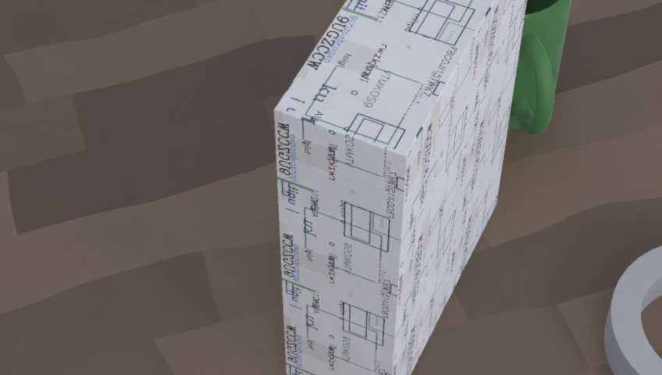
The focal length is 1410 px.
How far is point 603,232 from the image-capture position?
0.798 meters

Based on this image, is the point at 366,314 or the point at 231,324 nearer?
the point at 366,314

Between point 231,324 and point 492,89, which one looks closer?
point 492,89

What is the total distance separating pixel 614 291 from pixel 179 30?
0.329 m

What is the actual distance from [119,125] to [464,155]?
26.0 cm

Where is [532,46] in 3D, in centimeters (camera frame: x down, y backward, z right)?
(-7.8, -77.7, 11.1)

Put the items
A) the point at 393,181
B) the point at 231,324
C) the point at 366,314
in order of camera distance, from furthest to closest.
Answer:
the point at 231,324 → the point at 366,314 → the point at 393,181

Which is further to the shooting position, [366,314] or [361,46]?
[366,314]

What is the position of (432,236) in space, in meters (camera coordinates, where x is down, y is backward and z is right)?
(0.023, -0.666, 0.048)

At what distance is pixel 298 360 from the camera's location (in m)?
0.723

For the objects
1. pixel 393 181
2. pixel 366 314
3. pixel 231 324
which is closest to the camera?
pixel 393 181

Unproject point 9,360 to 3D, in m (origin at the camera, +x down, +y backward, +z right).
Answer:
(0.091, -0.745, -0.170)

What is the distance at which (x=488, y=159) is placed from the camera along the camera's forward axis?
28.96 inches

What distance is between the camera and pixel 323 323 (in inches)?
26.97

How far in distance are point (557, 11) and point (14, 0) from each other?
0.357m

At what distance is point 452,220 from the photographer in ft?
2.297

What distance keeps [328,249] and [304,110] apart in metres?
0.085

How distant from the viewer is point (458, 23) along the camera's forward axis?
1.993ft

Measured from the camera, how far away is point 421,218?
62.9 centimetres

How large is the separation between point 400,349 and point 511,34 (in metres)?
0.162

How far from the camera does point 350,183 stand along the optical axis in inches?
23.29

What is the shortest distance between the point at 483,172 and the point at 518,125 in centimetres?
11.9

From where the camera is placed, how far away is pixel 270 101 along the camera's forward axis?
0.861 m
